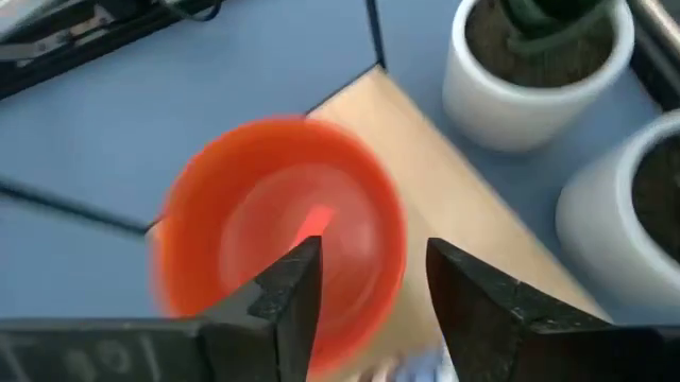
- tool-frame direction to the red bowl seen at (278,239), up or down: down
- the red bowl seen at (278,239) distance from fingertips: 102 millimetres
